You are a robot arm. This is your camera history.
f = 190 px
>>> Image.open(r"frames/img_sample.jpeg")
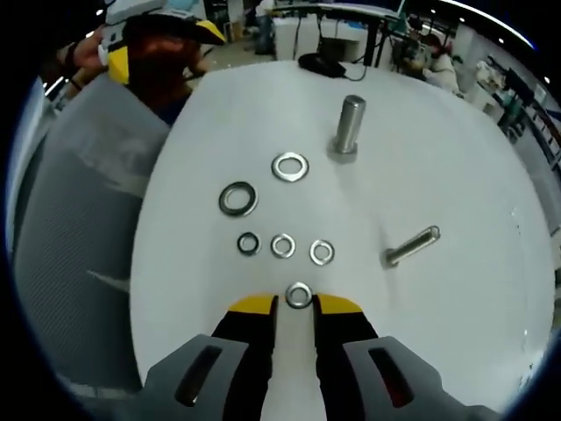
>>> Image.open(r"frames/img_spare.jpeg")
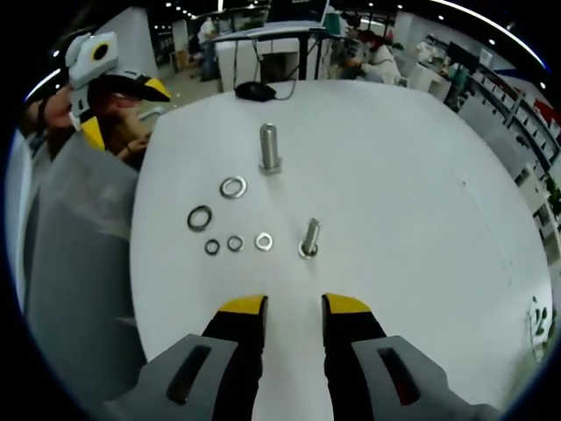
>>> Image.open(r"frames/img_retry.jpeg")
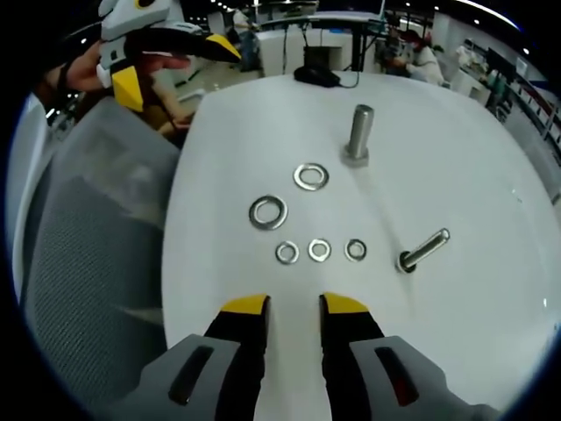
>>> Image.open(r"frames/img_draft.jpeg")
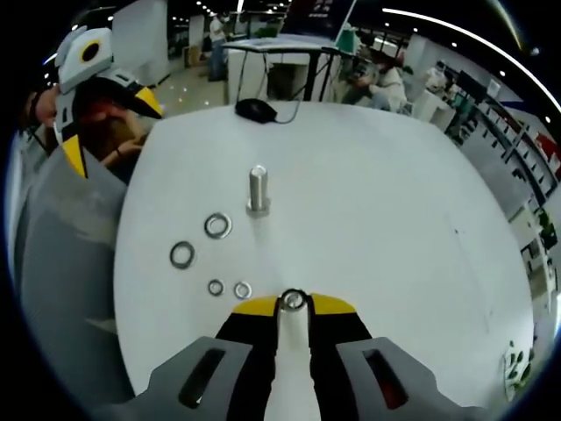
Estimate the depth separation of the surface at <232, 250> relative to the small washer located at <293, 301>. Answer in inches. approx. 3 in
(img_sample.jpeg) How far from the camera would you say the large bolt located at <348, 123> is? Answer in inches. approx. 6 in
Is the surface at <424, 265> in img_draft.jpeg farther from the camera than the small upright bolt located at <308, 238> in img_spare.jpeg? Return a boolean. true
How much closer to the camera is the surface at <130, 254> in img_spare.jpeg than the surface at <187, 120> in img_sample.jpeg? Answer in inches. 2 in
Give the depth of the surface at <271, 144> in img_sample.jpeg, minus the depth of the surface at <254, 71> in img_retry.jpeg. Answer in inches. -100 in
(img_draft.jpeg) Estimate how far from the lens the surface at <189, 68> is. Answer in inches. approx. 143 in
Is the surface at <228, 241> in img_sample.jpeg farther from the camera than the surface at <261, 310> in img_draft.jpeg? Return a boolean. true
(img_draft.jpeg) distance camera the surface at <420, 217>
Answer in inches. approx. 11 in
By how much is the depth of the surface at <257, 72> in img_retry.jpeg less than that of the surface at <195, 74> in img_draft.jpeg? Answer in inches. 18 in
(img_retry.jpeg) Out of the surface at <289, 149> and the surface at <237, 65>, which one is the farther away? the surface at <237, 65>
